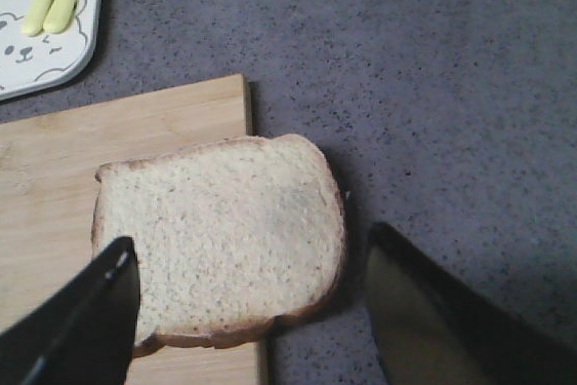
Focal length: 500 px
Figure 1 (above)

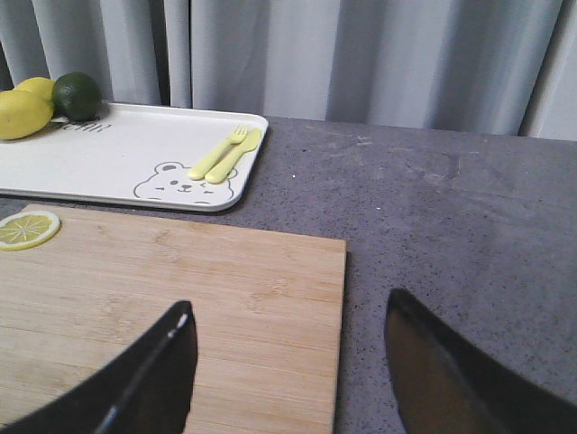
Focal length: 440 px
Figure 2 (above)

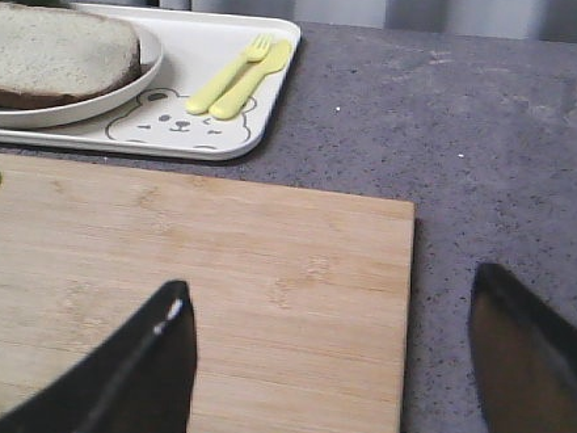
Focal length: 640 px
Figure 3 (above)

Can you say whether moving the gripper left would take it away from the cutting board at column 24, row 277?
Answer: no
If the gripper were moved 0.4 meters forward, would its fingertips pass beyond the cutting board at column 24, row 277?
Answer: yes
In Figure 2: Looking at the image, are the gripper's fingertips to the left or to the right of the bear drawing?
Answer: right
